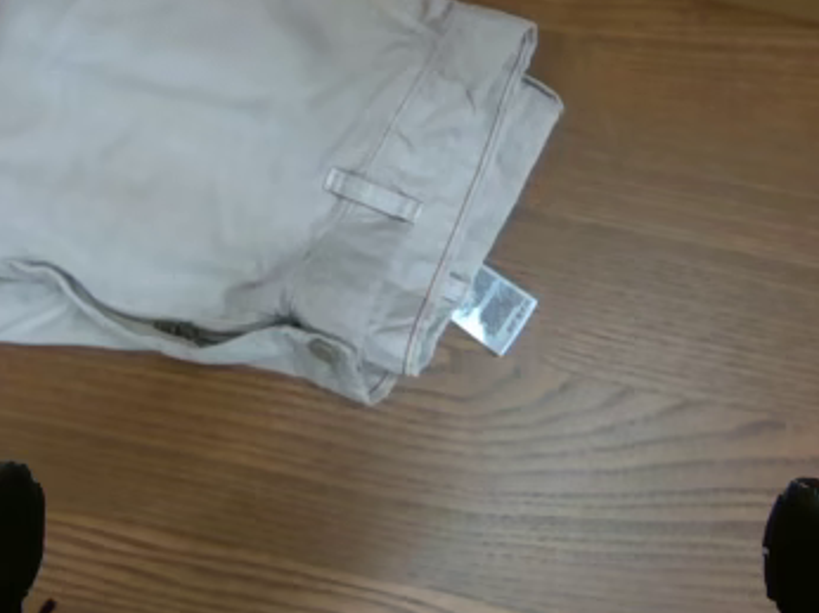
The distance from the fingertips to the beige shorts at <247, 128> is 0.333 m.
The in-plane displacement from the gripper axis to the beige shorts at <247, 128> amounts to 0.085 m left and 0.056 m down.
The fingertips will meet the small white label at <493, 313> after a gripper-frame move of 0.047 m right, 0.155 m down and 0.294 m forward.
